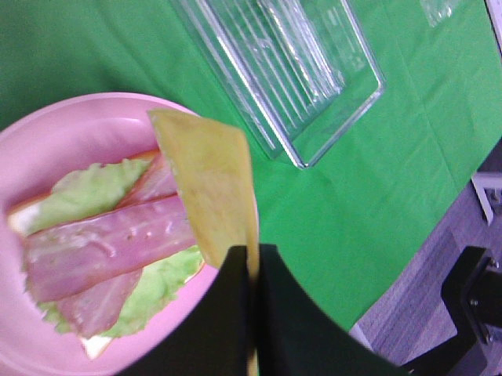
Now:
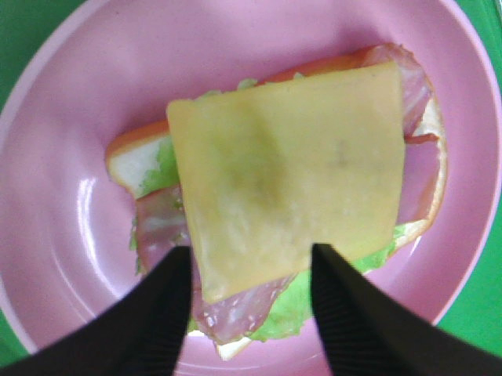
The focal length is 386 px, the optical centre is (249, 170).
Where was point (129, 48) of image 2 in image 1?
[21, 153]
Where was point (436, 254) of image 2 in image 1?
hidden
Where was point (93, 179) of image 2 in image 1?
out of view
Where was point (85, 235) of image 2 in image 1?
out of view
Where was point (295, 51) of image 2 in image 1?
[126, 150]
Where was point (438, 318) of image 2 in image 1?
hidden
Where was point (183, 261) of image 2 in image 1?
on the gripper
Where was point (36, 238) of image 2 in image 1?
out of view
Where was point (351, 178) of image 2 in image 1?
[162, 216]
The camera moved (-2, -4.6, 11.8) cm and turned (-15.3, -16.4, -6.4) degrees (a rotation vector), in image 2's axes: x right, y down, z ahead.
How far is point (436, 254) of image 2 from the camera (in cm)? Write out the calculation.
Match in image 1: hidden, so can't triangulate
Estimated depth ≈ 19.8 cm
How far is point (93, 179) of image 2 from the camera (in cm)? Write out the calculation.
Match in image 1: out of view, so can't triangulate
Estimated depth ≈ 15.1 cm
